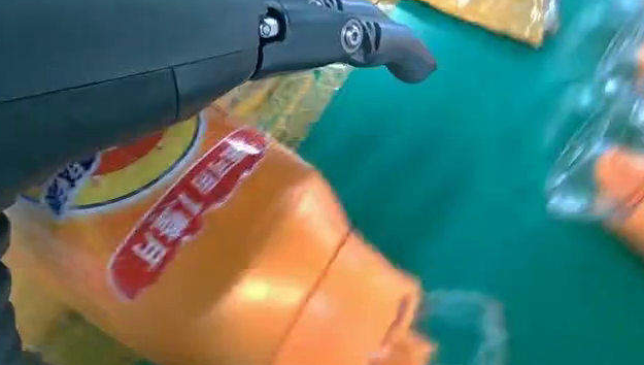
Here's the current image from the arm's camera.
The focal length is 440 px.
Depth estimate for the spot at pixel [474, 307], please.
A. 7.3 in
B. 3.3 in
A.
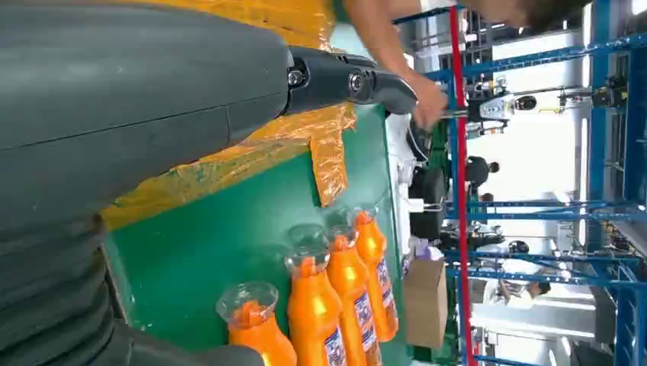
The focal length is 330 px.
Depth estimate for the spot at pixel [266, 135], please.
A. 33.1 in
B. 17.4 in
B.
